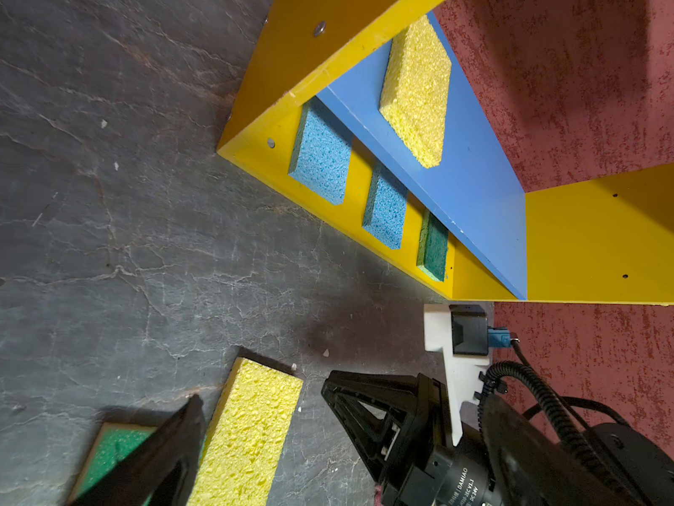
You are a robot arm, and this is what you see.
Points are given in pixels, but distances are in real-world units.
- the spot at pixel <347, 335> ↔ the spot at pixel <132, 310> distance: 23.8 cm
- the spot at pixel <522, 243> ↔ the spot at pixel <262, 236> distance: 45.2 cm
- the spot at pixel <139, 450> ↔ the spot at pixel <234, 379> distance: 19.5 cm
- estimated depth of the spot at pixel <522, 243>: 49.6 cm
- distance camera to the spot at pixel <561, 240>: 47.7 cm
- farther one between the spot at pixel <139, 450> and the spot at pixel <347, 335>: the spot at pixel <347, 335>
